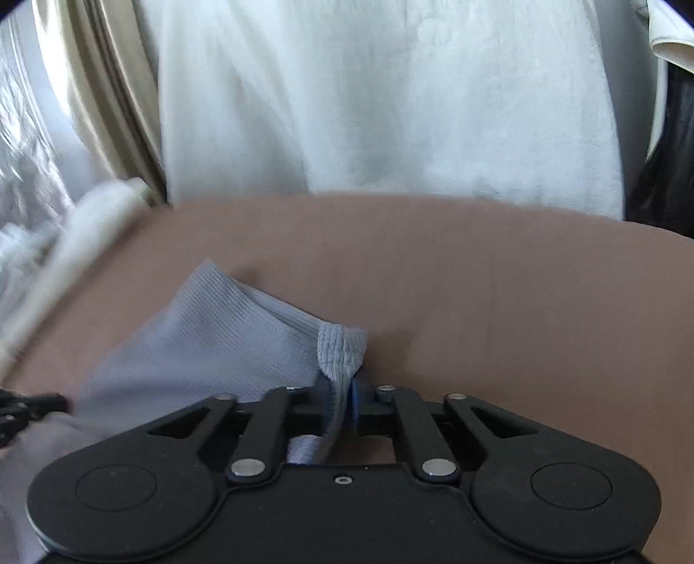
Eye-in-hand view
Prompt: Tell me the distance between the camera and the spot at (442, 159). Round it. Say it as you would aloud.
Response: forty-five centimetres

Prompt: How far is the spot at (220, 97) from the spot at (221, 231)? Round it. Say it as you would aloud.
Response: thirty-six centimetres

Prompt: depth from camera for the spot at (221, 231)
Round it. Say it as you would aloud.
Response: thirty-three centimetres

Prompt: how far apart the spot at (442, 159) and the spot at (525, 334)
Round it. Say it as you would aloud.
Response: thirty-seven centimetres

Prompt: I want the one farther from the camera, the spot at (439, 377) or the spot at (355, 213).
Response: the spot at (355, 213)

